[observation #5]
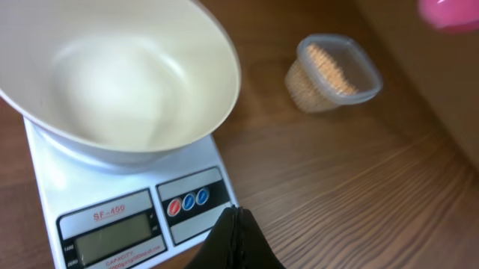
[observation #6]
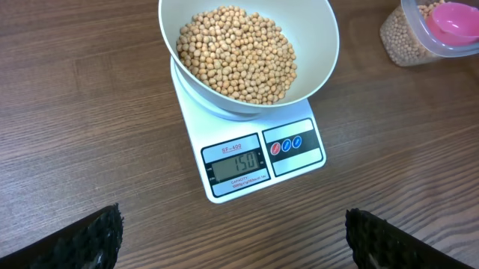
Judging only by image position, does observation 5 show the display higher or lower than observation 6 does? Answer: lower
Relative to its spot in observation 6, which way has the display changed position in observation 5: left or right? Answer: left
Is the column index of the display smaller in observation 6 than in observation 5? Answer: no
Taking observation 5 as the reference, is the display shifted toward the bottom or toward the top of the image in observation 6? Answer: toward the top
